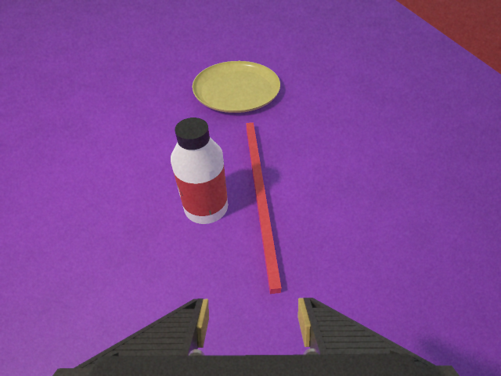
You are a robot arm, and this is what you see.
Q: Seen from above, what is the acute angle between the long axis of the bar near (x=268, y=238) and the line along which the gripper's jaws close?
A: approx. 84 degrees
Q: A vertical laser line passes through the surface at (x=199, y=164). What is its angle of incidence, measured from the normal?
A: approx. 61 degrees
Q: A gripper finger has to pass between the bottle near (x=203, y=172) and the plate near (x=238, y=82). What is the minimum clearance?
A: approx. 13.6 centimeters
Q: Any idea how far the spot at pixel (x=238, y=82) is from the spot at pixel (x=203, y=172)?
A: approx. 28.4 centimeters
